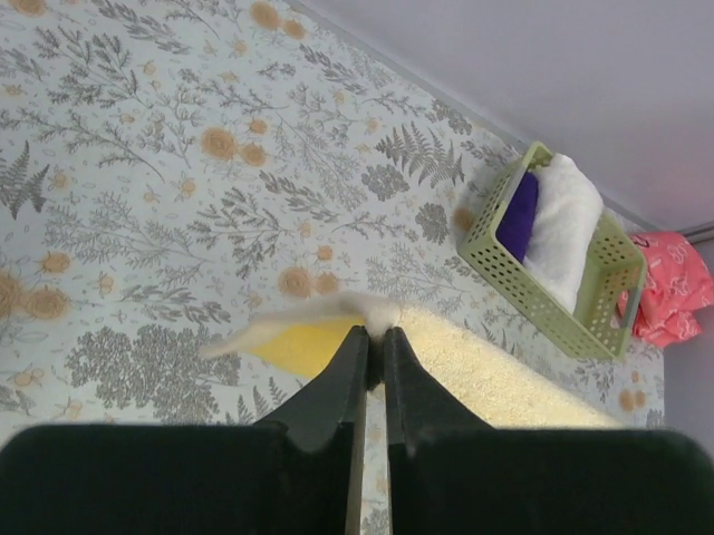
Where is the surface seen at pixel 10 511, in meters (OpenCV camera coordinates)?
(-0.022, 0.016, 0.032)

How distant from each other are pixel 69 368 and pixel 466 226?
521 millimetres

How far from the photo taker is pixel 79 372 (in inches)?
17.52

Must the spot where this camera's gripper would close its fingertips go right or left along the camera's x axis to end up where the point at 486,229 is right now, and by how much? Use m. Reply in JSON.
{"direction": "right", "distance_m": 0.168}

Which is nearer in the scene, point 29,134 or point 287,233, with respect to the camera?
point 29,134

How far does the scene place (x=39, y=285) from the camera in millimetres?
446

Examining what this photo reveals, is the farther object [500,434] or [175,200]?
[175,200]

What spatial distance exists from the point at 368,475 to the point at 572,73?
61.1 centimetres

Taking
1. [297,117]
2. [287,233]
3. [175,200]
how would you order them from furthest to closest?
1. [297,117]
2. [287,233]
3. [175,200]

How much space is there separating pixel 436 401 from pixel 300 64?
630mm

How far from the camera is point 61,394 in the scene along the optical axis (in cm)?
43.5

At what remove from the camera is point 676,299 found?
0.796 metres

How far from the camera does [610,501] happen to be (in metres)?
0.030

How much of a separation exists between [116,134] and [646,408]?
90.5 centimetres

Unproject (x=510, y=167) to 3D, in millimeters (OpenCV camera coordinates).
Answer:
(235, -153, 723)

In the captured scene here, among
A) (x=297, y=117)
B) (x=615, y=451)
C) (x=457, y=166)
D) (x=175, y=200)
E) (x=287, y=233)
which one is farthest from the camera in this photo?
(x=457, y=166)

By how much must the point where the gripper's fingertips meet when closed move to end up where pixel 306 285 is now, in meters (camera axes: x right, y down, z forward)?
(-0.065, 0.001, 0.418)

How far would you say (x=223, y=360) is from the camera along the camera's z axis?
504mm

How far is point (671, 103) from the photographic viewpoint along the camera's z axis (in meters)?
0.681

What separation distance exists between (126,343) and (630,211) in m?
0.928

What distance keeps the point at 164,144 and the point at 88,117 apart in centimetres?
7.3

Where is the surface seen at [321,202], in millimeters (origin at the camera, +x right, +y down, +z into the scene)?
(-43, -81, 603)

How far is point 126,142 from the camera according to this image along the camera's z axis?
1.677 feet

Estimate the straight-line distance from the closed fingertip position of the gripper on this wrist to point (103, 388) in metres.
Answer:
0.395

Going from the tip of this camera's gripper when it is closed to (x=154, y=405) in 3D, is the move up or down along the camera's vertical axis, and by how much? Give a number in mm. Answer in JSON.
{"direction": "down", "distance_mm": 110}

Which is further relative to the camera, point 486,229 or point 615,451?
point 486,229

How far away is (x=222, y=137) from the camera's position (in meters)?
0.561
